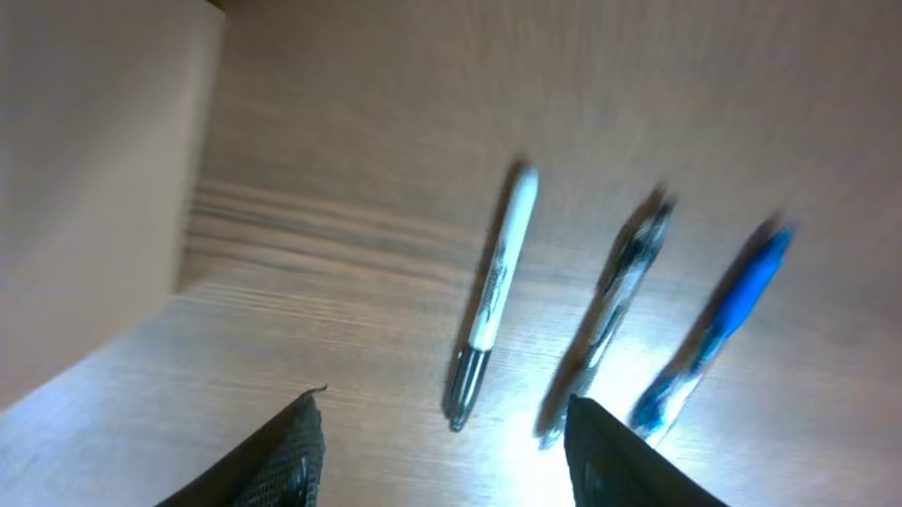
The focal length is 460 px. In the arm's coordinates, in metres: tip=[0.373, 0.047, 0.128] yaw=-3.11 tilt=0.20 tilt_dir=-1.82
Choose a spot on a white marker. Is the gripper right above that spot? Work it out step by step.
White marker: pixel (512, 234)
Spot straight below the gripper: (433, 260)
Error right in the image ≈ 0.035 m
Error up in the image ≈ 0.015 m
Image right, in the arm's axes = (cos(yaw), sin(yaw)) = (cos(-3.11), sin(-3.11)) = (-1.000, -0.032)
Image up, in the arm's axes = (-sin(yaw), cos(yaw)) = (0.032, -1.000)
Move = error right × image right + error up × image up = 0.035 × (-1.000, -0.032) + 0.015 × (0.032, -1.000) = (-0.035, -0.016) m
Goal = tip + move = (0.373, 0.047) + (-0.035, -0.016) = (0.338, 0.031) m
Distance to move = √((-0.035)² + (-0.016)²) = 0.038 m
Lined up (within 0.02 m)? 0.038 ≥ 0.02, so no
